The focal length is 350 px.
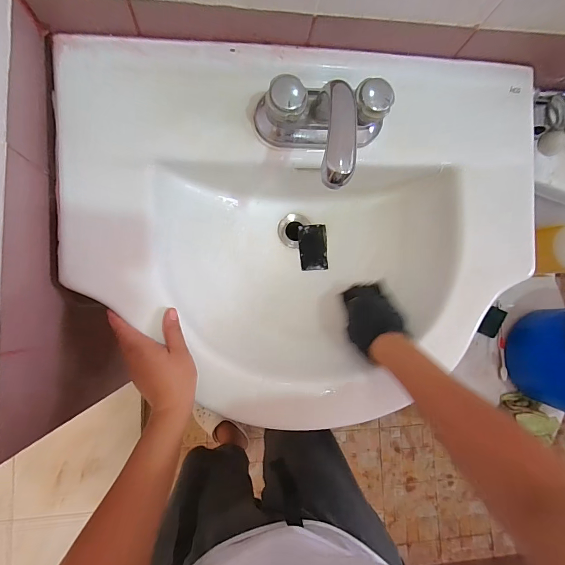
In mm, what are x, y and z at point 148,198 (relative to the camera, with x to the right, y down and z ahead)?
(-168, -105, 441)

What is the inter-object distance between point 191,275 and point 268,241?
0.159 m

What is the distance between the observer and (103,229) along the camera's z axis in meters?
0.431

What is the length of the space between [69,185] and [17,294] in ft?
0.454

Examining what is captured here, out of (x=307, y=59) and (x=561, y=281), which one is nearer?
(x=307, y=59)

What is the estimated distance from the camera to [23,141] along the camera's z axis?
0.369 meters

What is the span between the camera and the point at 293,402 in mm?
478

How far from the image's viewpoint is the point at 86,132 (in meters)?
0.415

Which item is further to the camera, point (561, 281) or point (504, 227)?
point (561, 281)

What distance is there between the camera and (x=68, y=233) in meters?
0.416

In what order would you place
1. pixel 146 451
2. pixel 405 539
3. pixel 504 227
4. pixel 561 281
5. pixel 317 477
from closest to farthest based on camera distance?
pixel 146 451 → pixel 504 227 → pixel 317 477 → pixel 405 539 → pixel 561 281

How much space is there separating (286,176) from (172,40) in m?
0.244

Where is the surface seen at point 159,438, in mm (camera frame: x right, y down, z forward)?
(-126, 160, 362)

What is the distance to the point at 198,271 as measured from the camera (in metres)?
0.511

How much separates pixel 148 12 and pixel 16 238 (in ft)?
0.941

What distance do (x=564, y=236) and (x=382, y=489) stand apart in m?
1.005

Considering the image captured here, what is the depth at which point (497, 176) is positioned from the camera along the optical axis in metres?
0.515

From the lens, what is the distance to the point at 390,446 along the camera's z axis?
1.251m

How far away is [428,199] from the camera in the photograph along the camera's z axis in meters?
0.523

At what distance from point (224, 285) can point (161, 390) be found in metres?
0.188

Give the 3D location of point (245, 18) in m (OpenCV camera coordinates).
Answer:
(-0.044, -0.310, 0.413)

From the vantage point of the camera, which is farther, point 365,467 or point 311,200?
point 365,467

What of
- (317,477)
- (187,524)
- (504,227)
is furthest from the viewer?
(317,477)
